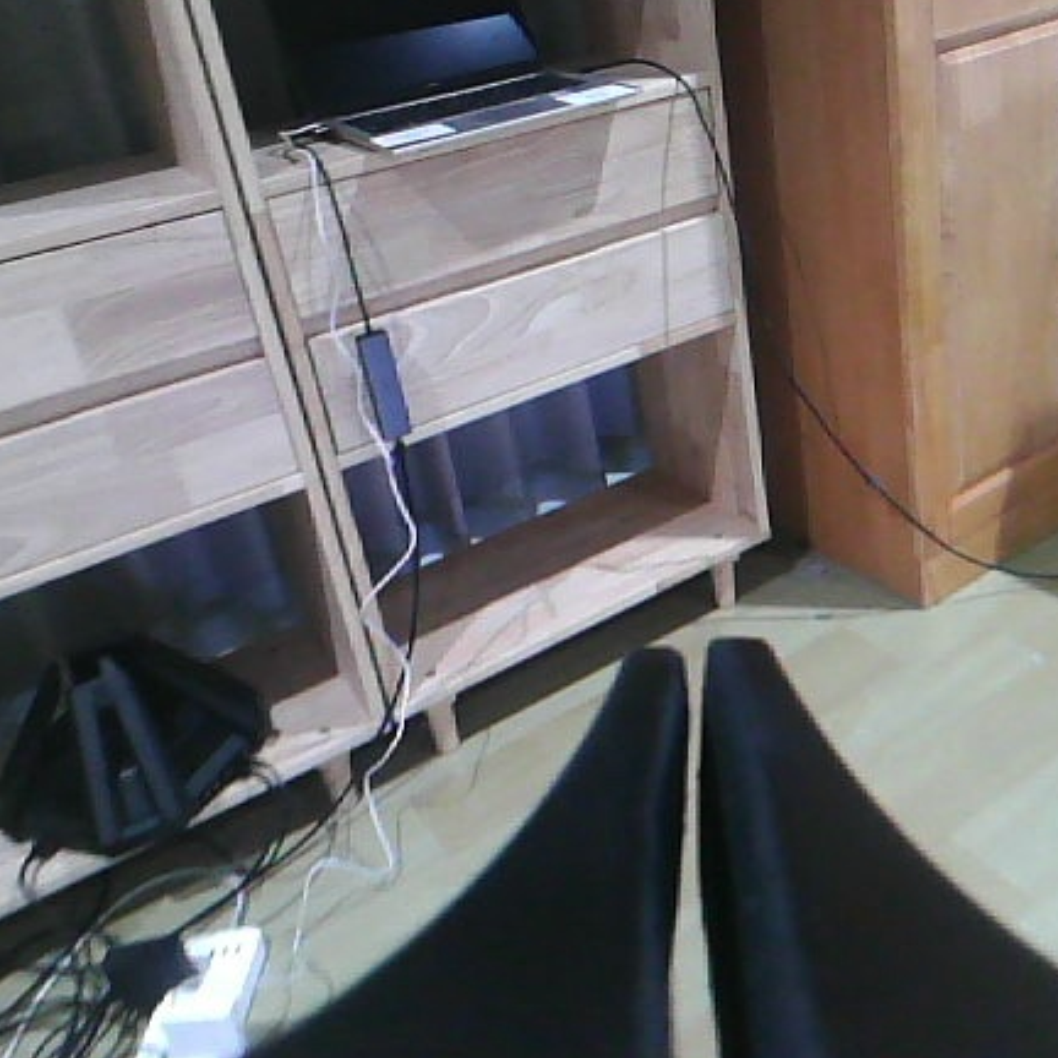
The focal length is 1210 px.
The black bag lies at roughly 1.33 metres from the camera.
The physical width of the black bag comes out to 0.23 metres.
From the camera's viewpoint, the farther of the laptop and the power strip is the laptop.
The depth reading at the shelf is 1.40 metres.
